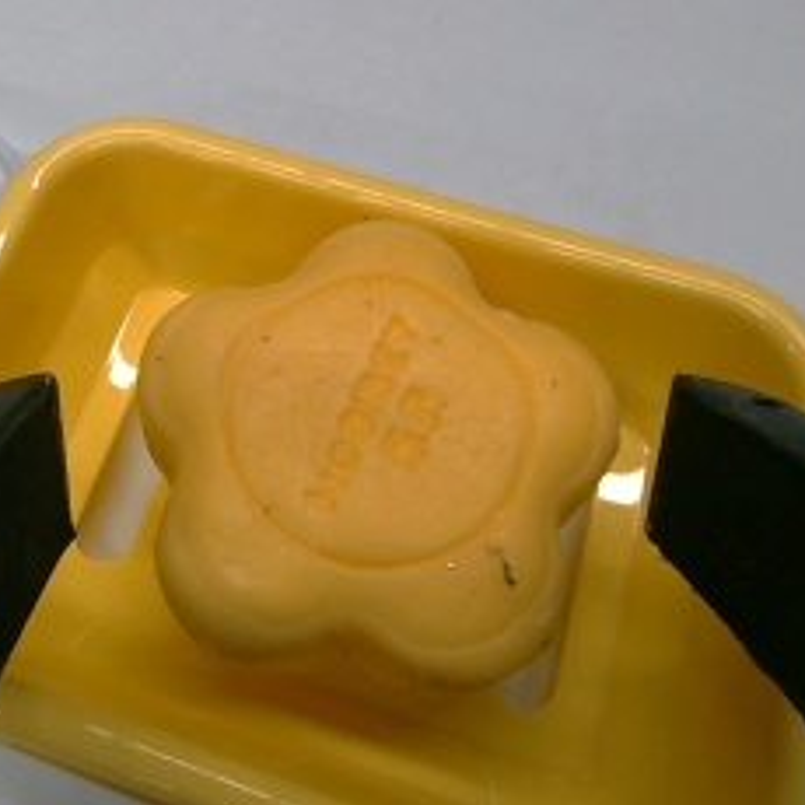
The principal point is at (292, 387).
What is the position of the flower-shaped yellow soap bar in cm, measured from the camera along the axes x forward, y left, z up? 9.1, -1.0, -0.8
